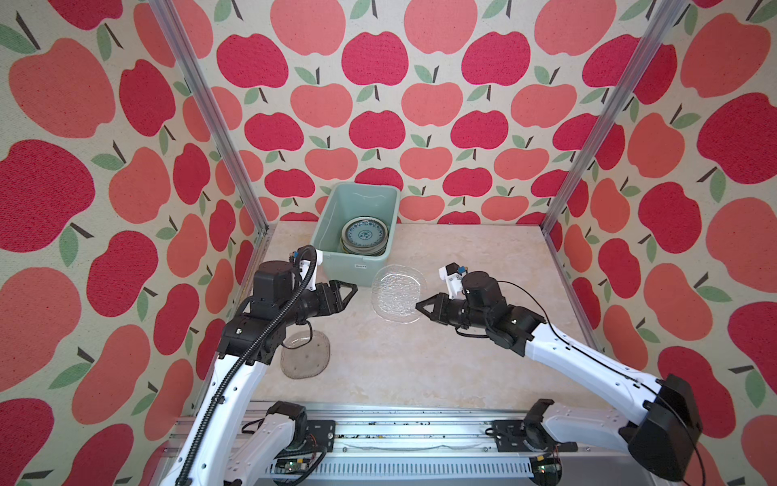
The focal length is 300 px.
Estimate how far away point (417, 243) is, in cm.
118.4
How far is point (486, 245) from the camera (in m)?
1.171
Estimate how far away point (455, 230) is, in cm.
122.6
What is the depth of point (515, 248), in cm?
116.6
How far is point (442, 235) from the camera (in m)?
1.208
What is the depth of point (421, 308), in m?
0.740
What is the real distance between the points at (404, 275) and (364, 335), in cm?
28.8
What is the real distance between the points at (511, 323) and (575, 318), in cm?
56.0
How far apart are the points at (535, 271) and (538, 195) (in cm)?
31.3
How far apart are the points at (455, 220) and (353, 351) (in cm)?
68.5
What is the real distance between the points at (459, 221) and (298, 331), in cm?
77.4
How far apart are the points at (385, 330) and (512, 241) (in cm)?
62.8
